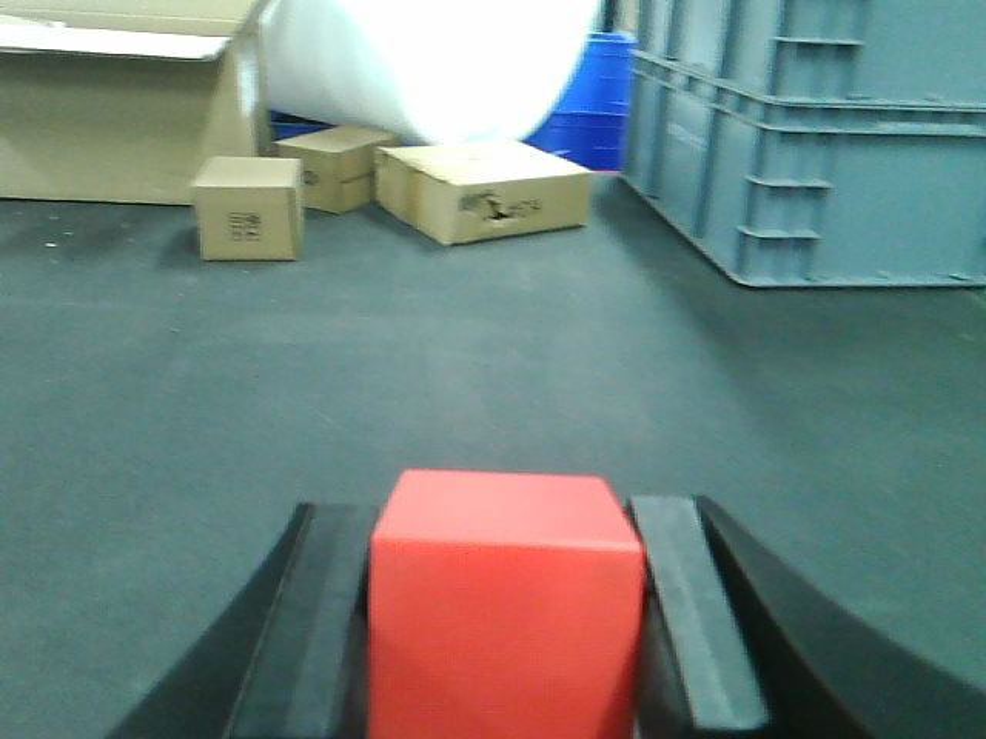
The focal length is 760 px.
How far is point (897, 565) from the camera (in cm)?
50.4
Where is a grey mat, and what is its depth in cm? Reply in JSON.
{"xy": [464, 387], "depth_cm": 69.7}
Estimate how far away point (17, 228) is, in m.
1.01
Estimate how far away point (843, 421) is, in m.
0.67
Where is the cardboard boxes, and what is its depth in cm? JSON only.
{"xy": [248, 205], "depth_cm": 91.7}
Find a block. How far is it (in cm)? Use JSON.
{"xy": [507, 618], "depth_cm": 9.2}
